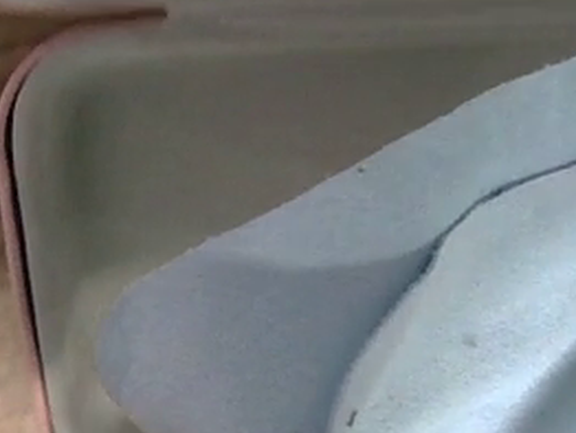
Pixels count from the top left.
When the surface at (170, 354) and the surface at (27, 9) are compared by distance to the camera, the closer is the surface at (170, 354).
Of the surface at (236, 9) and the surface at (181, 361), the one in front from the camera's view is the surface at (181, 361).
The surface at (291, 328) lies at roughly 8.7 centimeters from the camera.
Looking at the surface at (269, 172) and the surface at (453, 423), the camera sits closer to the surface at (453, 423).
